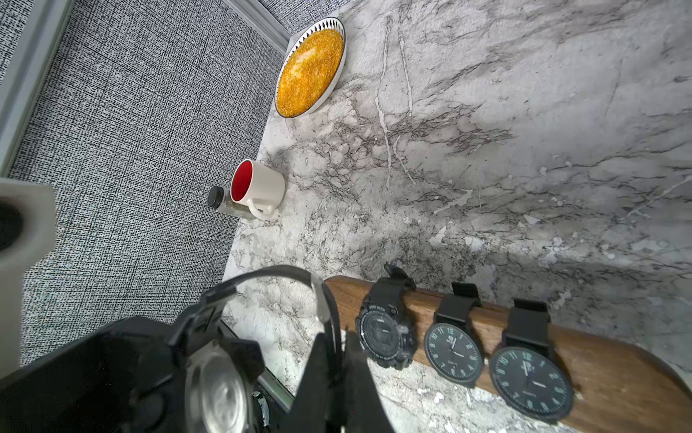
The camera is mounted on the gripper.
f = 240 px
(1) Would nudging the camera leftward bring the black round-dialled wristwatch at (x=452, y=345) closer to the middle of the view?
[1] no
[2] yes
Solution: 1
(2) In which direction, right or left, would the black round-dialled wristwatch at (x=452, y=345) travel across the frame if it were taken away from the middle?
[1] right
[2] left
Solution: 1
